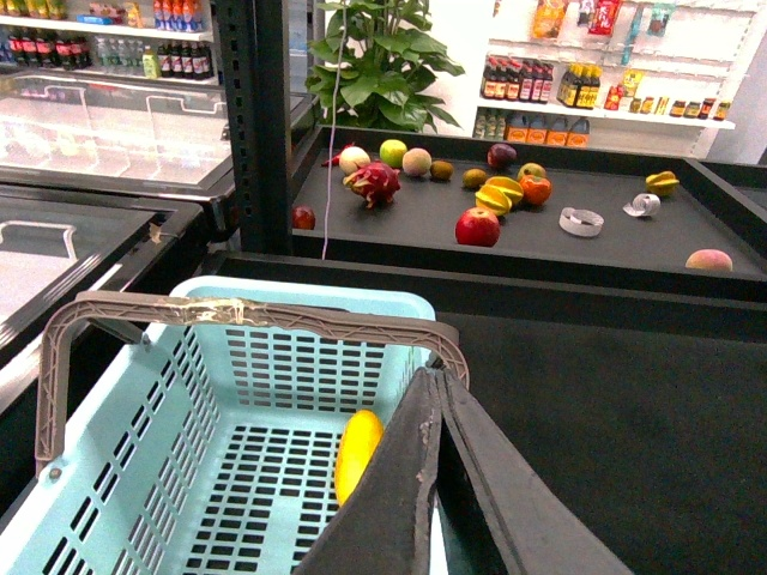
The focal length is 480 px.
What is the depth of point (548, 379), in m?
0.73
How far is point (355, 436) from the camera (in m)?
0.54
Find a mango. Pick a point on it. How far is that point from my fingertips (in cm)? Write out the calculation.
Where the fingertips would meet: pixel (431, 380), depth: about 10.2 cm
Mango: pixel (357, 452), depth: about 52.1 cm
Forward = object depth - fingertip depth = 52.1 - 10.2 = 41.9 cm
Right of the fingertips: about -3.8 cm
Down from the fingertips: about 15.4 cm
Distance = sqrt(forward^2 + right^2 + down^2) = sqrt(41.9^2 + (-3.8)^2 + 15.4^2) = 44.8 cm
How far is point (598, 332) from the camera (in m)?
0.84
